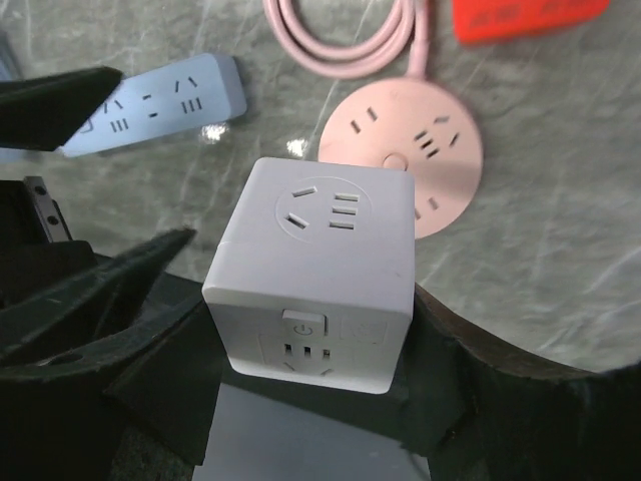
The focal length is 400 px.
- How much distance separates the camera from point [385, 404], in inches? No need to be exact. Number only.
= 14
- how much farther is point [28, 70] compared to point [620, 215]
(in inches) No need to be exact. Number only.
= 4
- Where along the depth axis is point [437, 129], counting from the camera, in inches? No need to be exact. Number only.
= 9
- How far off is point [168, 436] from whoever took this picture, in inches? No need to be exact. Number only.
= 4
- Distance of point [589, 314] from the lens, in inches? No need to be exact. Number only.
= 11
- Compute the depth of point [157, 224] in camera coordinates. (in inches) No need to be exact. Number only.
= 14
